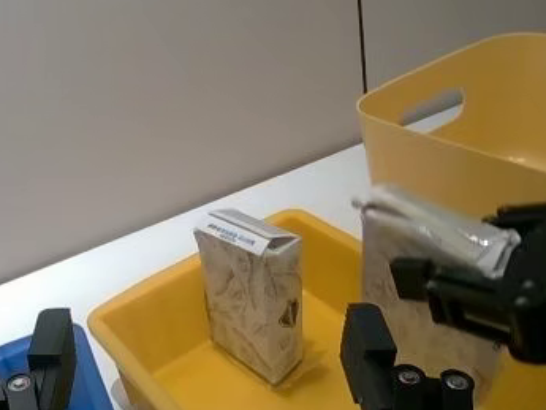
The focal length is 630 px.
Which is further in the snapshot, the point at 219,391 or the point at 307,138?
the point at 307,138

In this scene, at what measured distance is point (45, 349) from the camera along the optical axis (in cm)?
15.4

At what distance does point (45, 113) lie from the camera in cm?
52.4

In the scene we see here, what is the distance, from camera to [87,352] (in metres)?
0.370

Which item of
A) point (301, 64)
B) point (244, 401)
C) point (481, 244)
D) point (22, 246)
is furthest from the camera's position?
point (301, 64)

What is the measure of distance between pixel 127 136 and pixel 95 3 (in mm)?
120

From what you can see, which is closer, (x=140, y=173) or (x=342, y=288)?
(x=342, y=288)

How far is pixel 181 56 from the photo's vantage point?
58.1cm

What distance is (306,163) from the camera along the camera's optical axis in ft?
2.349

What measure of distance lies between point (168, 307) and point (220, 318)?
0.037m

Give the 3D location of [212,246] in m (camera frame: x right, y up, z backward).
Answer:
(-0.039, -0.026, -0.396)

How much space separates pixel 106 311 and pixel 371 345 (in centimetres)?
26.6

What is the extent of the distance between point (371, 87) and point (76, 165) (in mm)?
348

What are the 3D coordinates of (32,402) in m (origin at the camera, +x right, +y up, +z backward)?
(-0.057, -0.047, -0.140)

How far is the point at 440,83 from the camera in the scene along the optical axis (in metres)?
0.573

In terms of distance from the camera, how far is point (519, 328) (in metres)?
0.214

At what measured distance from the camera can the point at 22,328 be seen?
1.640 ft

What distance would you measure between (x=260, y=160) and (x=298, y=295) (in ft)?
1.006

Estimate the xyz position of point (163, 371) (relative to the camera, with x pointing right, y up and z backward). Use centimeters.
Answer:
(-7.7, -11.7, -42.6)

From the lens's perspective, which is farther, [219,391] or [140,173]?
[140,173]

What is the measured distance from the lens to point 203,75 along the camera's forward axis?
602 millimetres

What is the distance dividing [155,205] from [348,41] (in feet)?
0.879

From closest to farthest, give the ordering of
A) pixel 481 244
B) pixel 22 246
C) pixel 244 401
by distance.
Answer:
pixel 481 244 < pixel 244 401 < pixel 22 246
